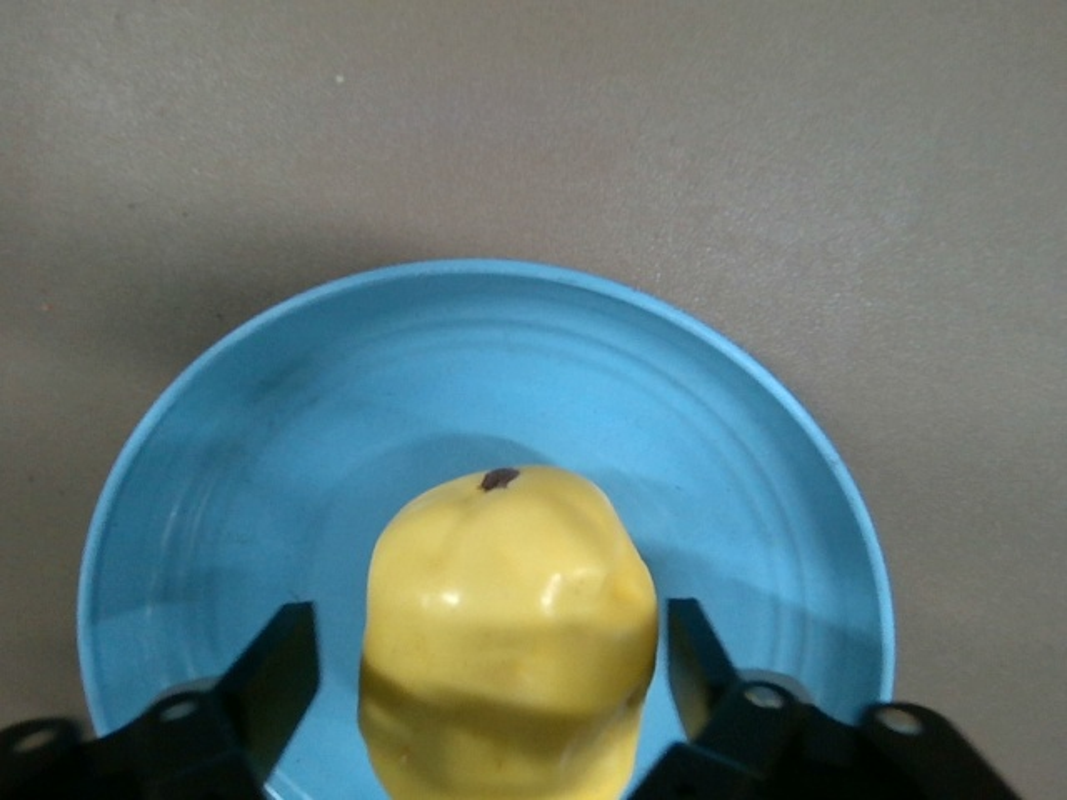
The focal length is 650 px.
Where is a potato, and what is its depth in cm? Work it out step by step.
Position in the image: (510, 644)
Edge pixels: (364, 632), (657, 632)
Apparent size = 657 - 364 = 293 px
Physical size: about 5.9 cm
Distance from the camera = focal length * physical size / apparent size = 650 * 5.9 / 293 = 13.1 cm
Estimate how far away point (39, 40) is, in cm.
15.8
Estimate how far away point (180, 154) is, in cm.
16.1
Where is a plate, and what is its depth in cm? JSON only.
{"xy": [234, 482], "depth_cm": 15.9}
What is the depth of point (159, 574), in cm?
16.1
